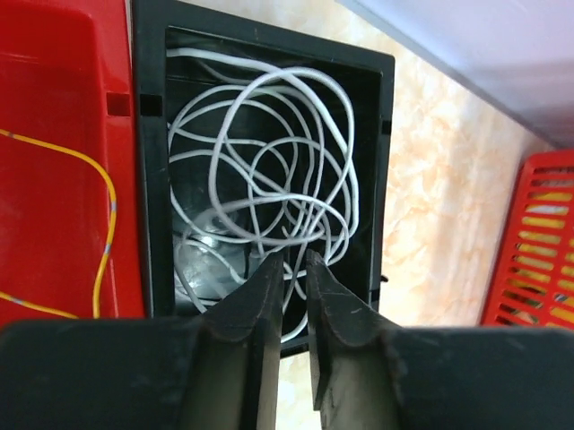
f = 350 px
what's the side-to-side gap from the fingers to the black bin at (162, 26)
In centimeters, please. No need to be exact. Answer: Left by 4 cm.
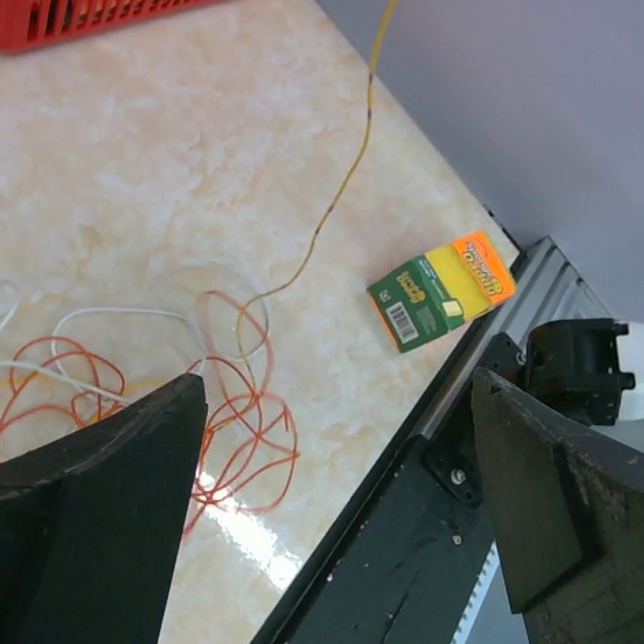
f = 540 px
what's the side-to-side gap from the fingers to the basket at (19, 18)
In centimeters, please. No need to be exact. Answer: Left by 22 cm.
